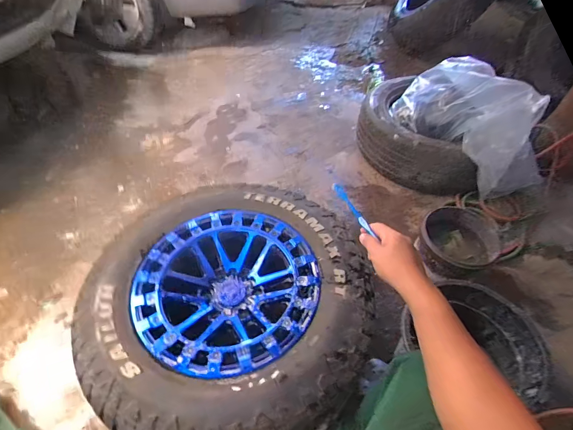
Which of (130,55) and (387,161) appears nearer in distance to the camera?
(387,161)

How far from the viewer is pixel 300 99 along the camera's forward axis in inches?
78.15

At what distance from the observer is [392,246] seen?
0.523 m

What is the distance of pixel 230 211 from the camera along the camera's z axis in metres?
1.020

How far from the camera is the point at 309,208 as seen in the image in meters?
0.999

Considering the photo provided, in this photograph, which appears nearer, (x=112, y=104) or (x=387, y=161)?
(x=387, y=161)

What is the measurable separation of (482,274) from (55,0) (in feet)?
7.590

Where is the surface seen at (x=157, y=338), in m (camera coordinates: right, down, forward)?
(-0.294, 0.280, 0.755)

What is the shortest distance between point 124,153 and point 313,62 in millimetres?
1365

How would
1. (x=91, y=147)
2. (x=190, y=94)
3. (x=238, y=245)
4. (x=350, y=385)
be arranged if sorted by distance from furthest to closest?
(x=190, y=94) > (x=91, y=147) > (x=238, y=245) > (x=350, y=385)

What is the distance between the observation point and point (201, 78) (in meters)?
2.316

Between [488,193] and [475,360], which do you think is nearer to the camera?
[475,360]

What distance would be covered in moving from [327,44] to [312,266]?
216.6cm

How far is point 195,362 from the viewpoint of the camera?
2.373ft

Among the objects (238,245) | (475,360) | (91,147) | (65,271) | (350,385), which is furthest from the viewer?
(91,147)

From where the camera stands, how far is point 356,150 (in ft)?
5.190

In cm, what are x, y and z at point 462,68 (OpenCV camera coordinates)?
(68.4, -56.8, 128.6)

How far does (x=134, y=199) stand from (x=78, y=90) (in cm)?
112.2

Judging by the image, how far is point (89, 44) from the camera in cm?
234.0

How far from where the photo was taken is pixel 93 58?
7.480 feet

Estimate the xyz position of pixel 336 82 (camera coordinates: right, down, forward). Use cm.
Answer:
(31.1, -82.8, 207.9)

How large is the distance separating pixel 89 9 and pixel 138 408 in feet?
8.475

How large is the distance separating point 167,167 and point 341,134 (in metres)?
0.870
